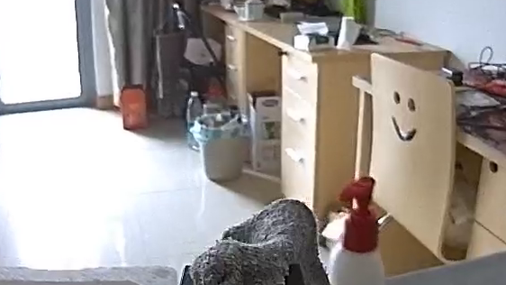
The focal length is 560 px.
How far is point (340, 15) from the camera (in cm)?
286.2
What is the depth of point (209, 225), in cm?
227.5
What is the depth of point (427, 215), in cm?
125.2
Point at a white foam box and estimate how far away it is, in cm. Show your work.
Position in the image: (262, 110)
Endpoints: (263, 95), (263, 173)
Apparent size = 173 − 95 = 78 px
Actual size ≈ 38.1 cm
Depth = focal length × actual size ÷ apparent size = 560 × 38.1 ÷ 78 = 273.5 cm
